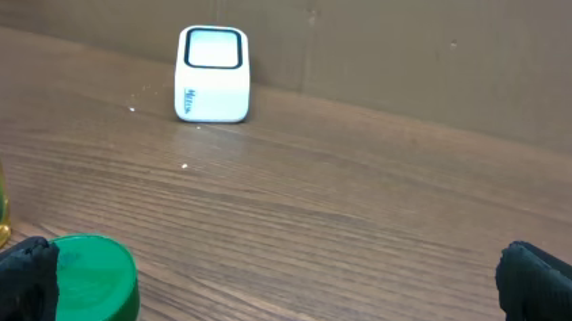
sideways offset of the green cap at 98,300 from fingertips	Left by 9.0 cm
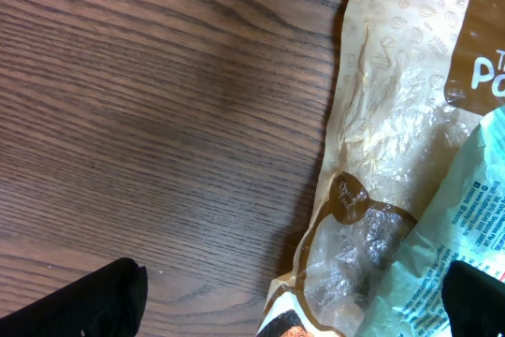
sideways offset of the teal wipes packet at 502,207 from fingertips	Right by 6.6 cm
